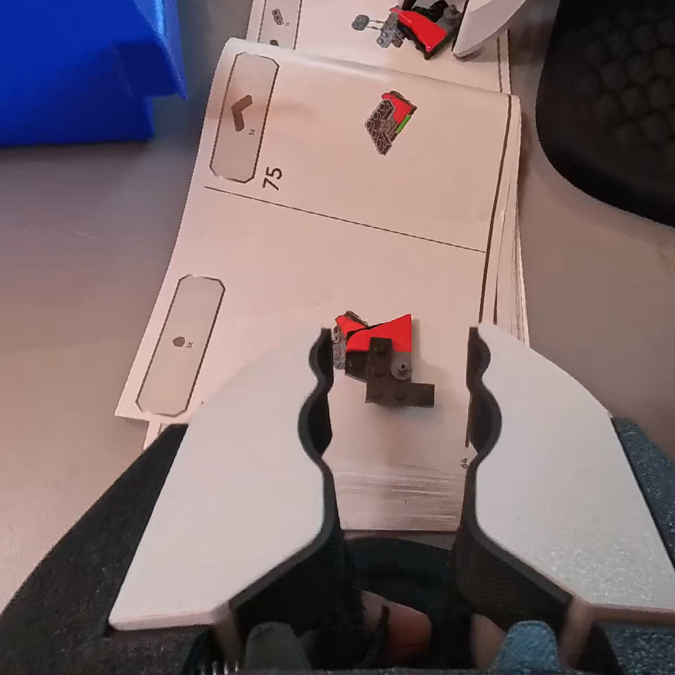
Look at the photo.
The spot at pixel x=259, y=577 sits 7 cm from the camera.
The spot at pixel x=57, y=469 is at a depth of 17 cm.
Taking depth into account, the spot at pixel x=512, y=41 and the spot at pixel x=367, y=53 are 8 cm apart.
